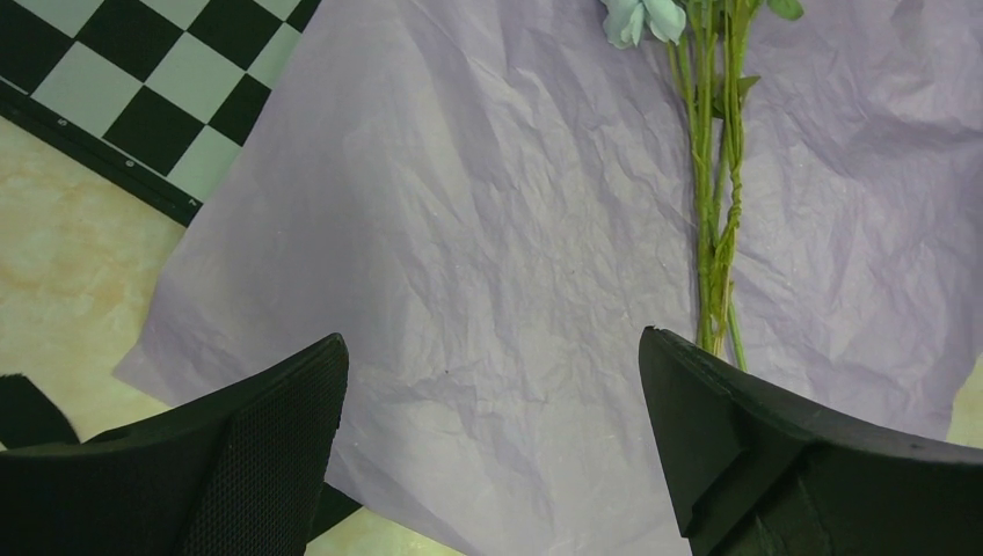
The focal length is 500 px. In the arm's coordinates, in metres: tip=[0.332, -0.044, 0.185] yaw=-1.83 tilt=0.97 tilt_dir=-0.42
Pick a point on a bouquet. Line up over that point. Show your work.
Bouquet: at (701, 28)
Spot straight below the gripper: (441, 330)
Error right in the image ≈ 0.171 m
Error up in the image ≈ 0.203 m
Image right, in the arm's axes = (cos(yaw), sin(yaw)) = (cos(-1.83), sin(-1.83)) = (-0.256, -0.967)
Image up, in the arm's axes = (-sin(yaw), cos(yaw)) = (0.967, -0.256)
Move = error right · image right + error up · image up = 0.171 · (-0.256, -0.967) + 0.203 · (0.967, -0.256) = (0.153, -0.217) m
Target = tip + move = (0.332, -0.044) + (0.153, -0.217) = (0.485, -0.261) m
Length of the move = √(0.153² + (-0.217)²) = 0.266 m
Lined up to begin with (within 0.02 m)? 0.266 ≥ 0.02, so no
